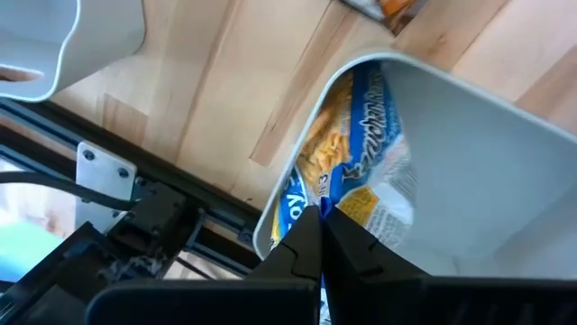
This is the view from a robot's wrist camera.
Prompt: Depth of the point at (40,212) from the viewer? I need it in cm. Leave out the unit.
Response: 33.0

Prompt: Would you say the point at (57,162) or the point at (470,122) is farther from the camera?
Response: point at (57,162)

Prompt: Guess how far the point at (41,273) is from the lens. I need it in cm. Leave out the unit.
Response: 14.3

